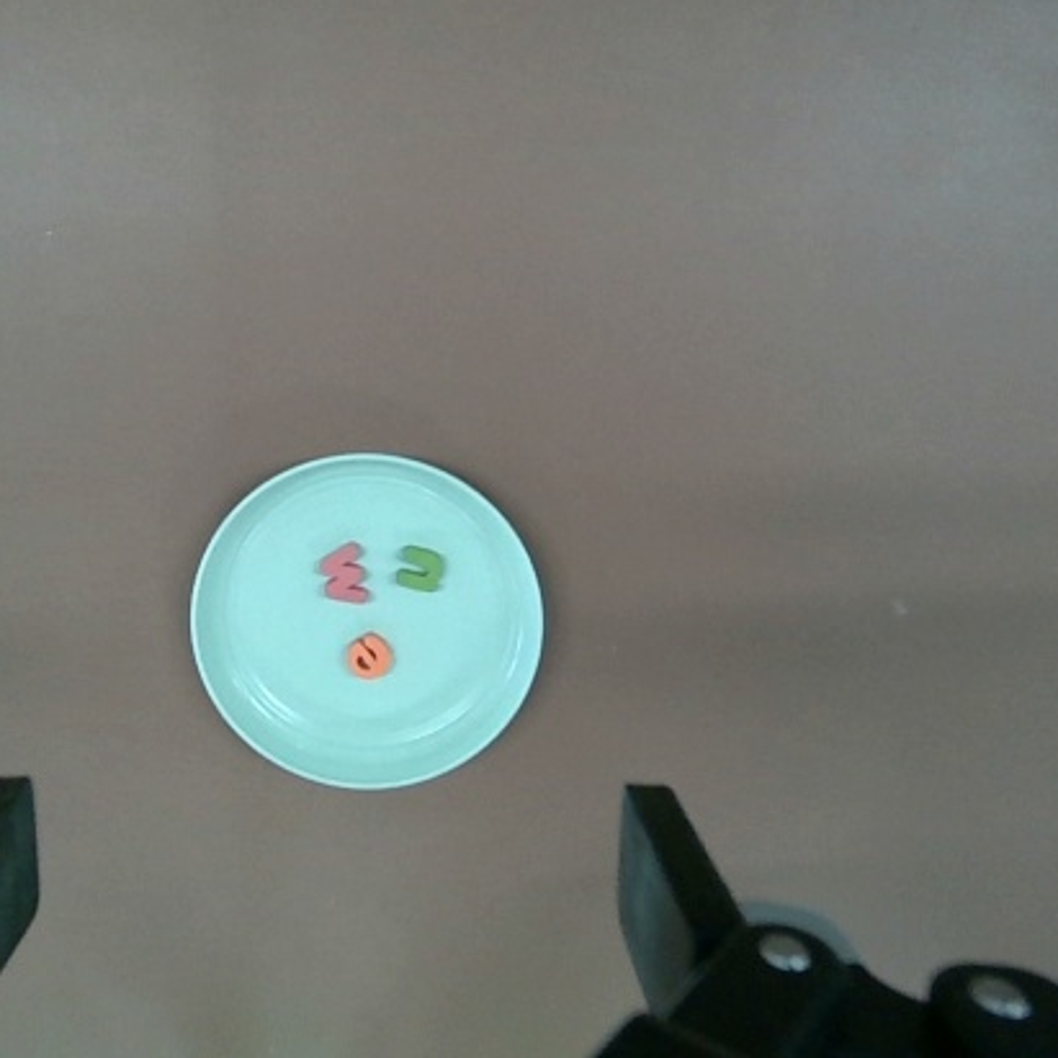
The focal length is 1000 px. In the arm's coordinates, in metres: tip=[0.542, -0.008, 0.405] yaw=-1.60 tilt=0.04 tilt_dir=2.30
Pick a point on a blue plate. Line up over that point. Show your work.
Blue plate: pixel (364, 601)
Spot straight below the gripper: (398, 445)
Offset right in the image ≈ -0.020 m
Offset up in the image ≈ -0.091 m
Image right, in the arm's axes = (cos(yaw), sin(yaw)) = (cos(-1.60), sin(-1.60)) = (-0.029, -1.000)
Image up, in the arm's axes = (-sin(yaw), cos(yaw)) = (1.000, -0.029)
Move = offset right × image right + offset up × image up = -0.020 × (-0.029, -1.000) + (-0.091) × (1.000, -0.029) = (-0.090, 0.023) m
Goal = tip + move = (0.542, -0.008) + (-0.090, 0.023) = (0.452, 0.015) m
Length of the move = √((-0.090)² + 0.023²) = 0.093 m
Lined up to begin with (within 0.02 m)? 0.093 ≥ 0.02, so no
